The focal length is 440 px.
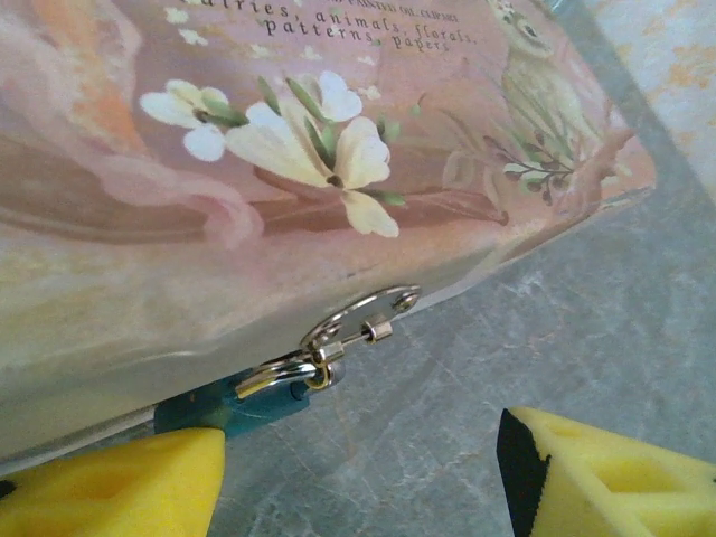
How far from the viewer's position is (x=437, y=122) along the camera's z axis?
8.4cm

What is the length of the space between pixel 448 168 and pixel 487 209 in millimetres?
10

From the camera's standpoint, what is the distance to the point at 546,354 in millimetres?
205

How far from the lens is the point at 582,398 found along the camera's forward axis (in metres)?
0.204

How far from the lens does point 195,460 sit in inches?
2.93

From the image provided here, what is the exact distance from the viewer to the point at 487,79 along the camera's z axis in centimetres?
9.9

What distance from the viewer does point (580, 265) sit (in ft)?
0.835

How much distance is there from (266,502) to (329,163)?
9.8cm

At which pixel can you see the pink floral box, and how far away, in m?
[280,168], 0.063 m

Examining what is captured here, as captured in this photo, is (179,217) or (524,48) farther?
(524,48)

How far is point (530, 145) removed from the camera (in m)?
0.095

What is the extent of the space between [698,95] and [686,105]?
0.047 ft

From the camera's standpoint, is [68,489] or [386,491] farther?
[386,491]

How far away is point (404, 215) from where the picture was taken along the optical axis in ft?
0.230

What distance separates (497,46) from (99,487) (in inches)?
4.82

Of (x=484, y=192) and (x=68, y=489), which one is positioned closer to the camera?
(x=68, y=489)

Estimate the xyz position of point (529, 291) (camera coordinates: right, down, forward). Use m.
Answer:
(0.089, 0.011, 0.220)

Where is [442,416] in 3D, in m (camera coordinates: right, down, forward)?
(0.033, 0.054, 0.161)
